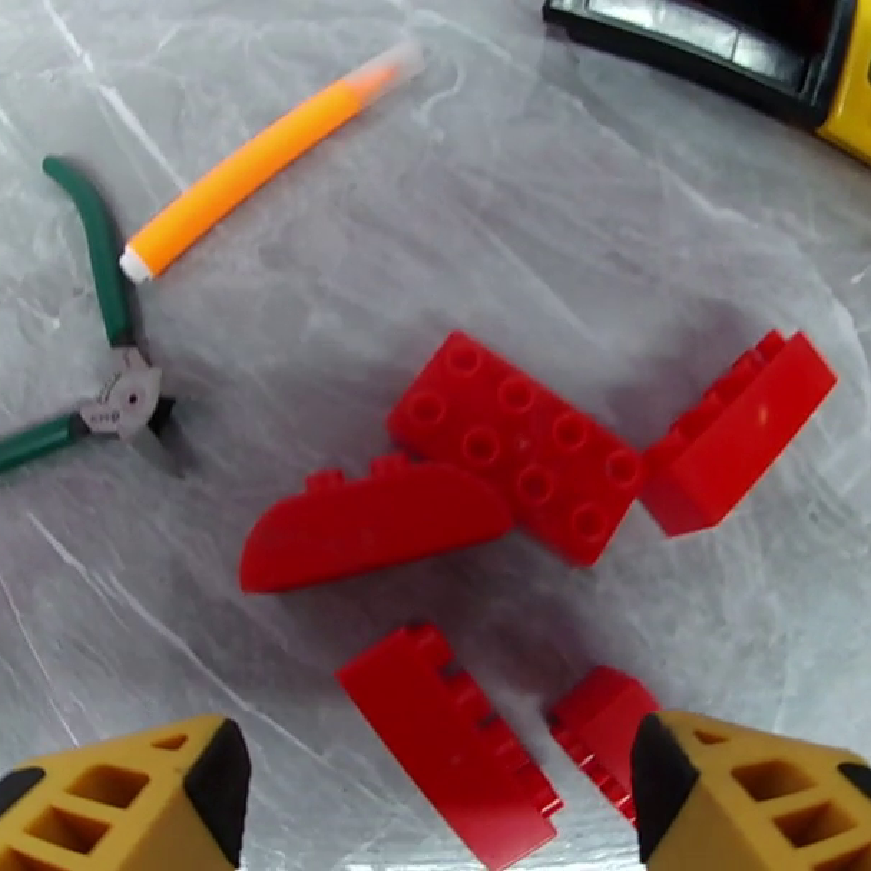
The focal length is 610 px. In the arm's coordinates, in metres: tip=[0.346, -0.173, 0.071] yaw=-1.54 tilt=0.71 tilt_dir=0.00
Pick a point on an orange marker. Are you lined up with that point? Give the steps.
Orange marker: at (231, 182)
Going straight down, the gripper lands at: (447, 706)
Offset right in the picture ≈ -0.071 m
Offset up in the picture ≈ 0.151 m
Picture right, in the arm's axes = (cos(yaw), sin(yaw)) = (cos(-1.54), sin(-1.54)) = (0.031, -1.000)
Picture up, in the arm's axes = (-sin(yaw), cos(yaw)) = (1.000, 0.031)
Move = offset right × picture right + offset up × picture up = -0.071 × (0.031, -1.000) + 0.151 × (1.000, 0.031) = (0.149, 0.076) m
Goal = tip + move = (0.346, -0.173) + (0.149, 0.076) = (0.495, -0.097) m
Distance to move = √(0.149² + 0.076²) = 0.167 m
Lined up (within 0.02 m)? 0.167 ≥ 0.02, so no
